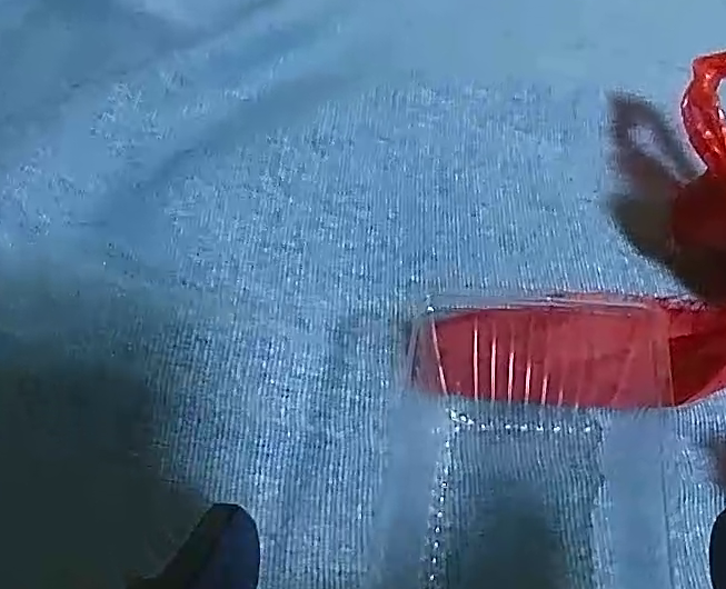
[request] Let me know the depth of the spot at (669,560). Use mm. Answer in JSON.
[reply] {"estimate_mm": 137}
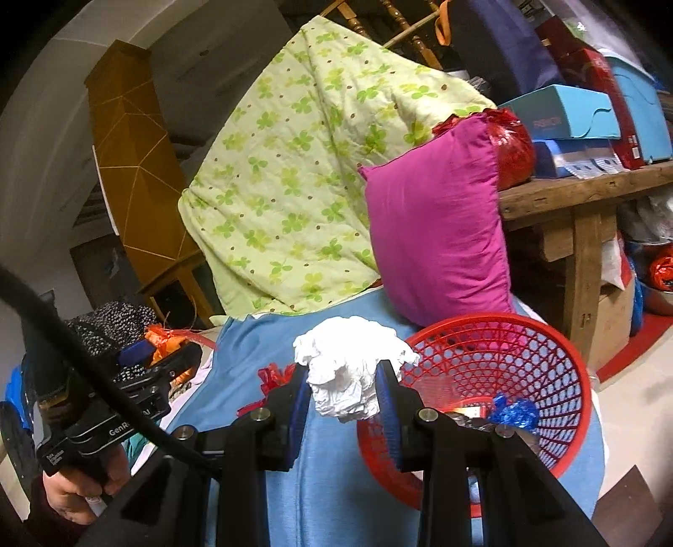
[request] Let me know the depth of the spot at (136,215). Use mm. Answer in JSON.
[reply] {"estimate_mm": 1013}
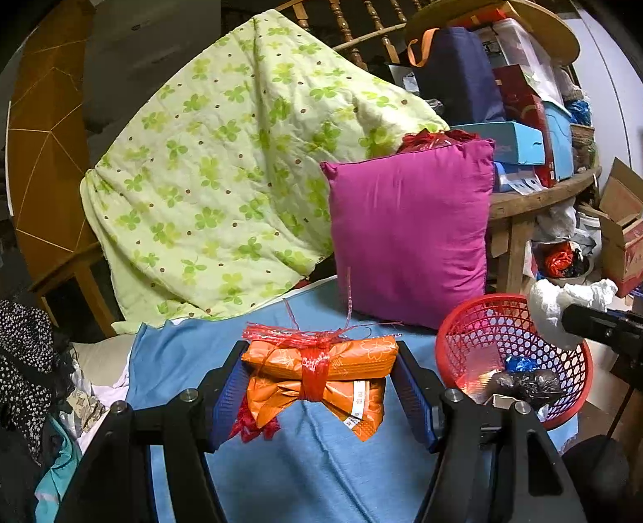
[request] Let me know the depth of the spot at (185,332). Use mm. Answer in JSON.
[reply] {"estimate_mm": 672}
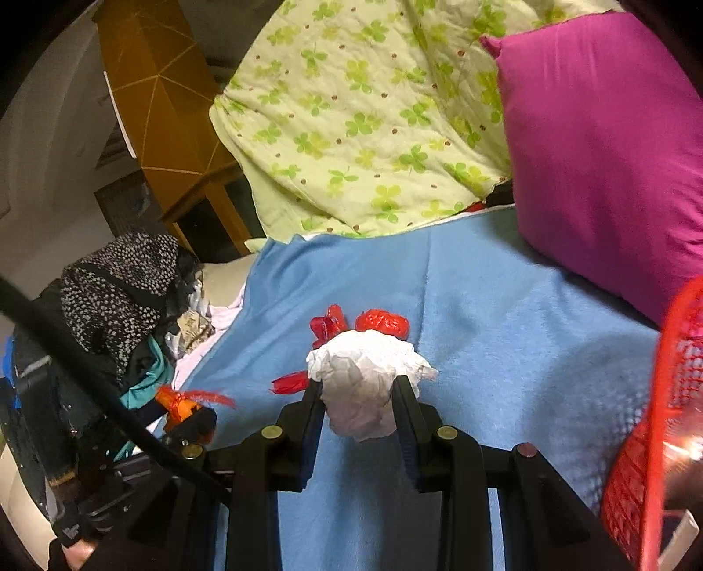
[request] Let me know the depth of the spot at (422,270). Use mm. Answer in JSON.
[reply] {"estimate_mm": 469}
